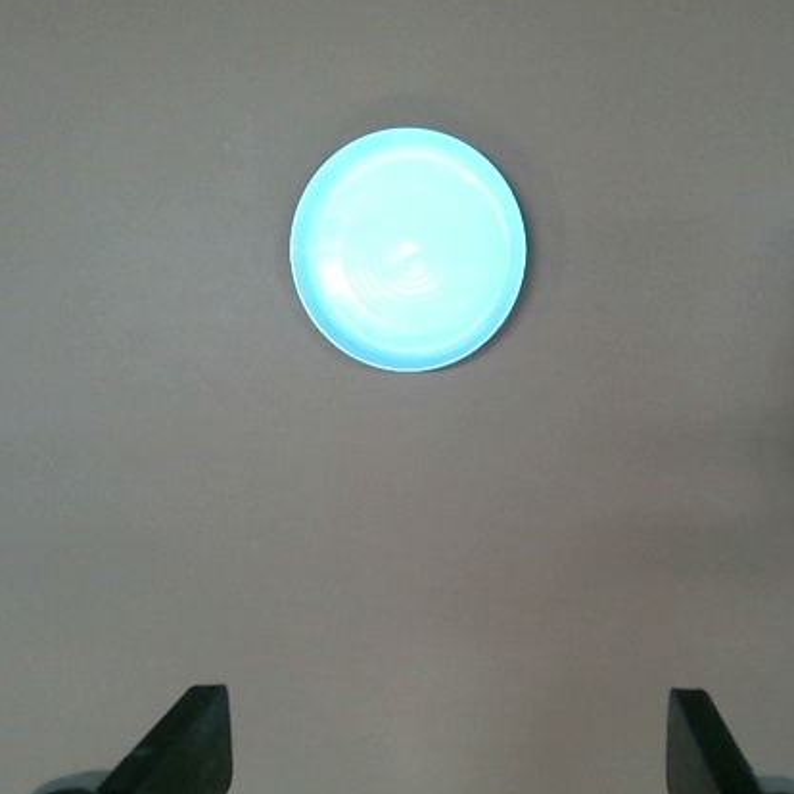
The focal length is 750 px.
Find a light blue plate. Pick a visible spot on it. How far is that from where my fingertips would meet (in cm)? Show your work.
Where the fingertips would meet: pixel (448, 730), depth: about 16.4 cm
Light blue plate: pixel (405, 244), depth: about 58.8 cm
Forward = object depth - fingertip depth = 58.8 - 16.4 = 42.4 cm
Right of the fingertips: about -6.1 cm
Down from the fingertips: about -22.4 cm
Total distance = sqrt(forward^2 + right^2 + down^2) = sqrt(42.4^2 + (-6.1)^2 + (-22.4)^2) = 48.3 cm
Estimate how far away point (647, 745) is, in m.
0.642
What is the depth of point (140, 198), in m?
0.599
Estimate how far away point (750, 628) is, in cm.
62.2
